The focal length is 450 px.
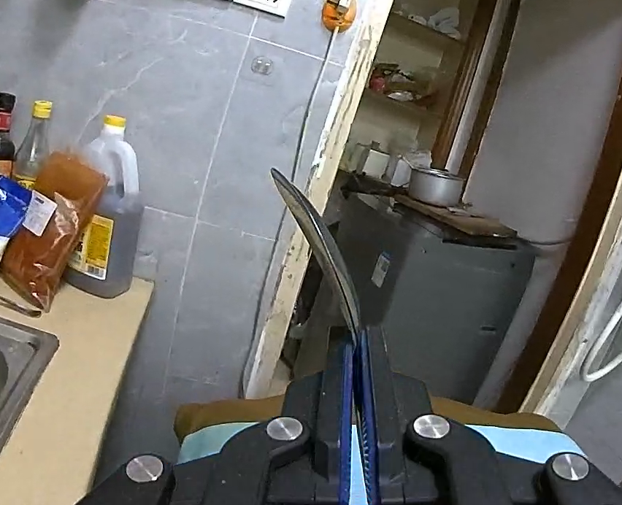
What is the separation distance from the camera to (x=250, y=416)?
0.475 meters

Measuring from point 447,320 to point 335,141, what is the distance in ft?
2.584

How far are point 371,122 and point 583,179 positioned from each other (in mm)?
1110

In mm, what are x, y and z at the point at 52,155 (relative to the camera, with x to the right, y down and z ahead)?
(-393, -139, 588)

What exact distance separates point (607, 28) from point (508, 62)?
60.8 cm

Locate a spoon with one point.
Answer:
(321, 247)

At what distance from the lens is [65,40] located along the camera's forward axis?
22.32 inches

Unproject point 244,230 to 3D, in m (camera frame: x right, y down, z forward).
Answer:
(-0.107, -0.034, 0.722)

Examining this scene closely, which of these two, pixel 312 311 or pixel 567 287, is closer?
pixel 567 287

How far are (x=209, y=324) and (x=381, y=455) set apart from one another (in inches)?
28.29

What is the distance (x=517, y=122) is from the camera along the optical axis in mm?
1592

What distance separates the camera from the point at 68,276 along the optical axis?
59.8 cm

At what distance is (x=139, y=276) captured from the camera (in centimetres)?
71.2

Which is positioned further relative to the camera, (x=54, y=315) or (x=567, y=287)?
(x=567, y=287)

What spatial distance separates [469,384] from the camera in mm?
1426

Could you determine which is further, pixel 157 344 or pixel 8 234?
pixel 157 344

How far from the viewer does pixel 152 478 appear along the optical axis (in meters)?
0.069

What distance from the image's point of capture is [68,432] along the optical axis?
35.8 cm
